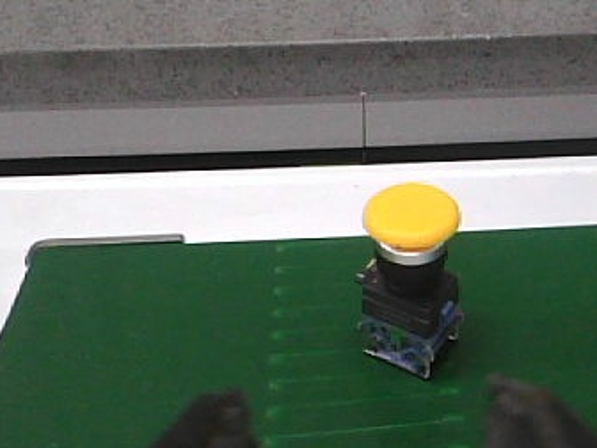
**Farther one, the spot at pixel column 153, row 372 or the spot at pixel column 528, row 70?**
The spot at pixel column 528, row 70.

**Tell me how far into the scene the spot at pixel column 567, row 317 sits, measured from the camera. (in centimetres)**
The depth is 38.7 cm.

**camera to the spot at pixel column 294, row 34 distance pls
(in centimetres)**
Looks like 57.3 cm.

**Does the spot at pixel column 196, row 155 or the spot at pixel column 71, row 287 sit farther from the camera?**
The spot at pixel column 196, row 155, by depth.

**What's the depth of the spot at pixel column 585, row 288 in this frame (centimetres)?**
About 40.1 cm.

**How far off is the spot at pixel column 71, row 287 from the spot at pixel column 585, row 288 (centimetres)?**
Looks like 24.4 cm.

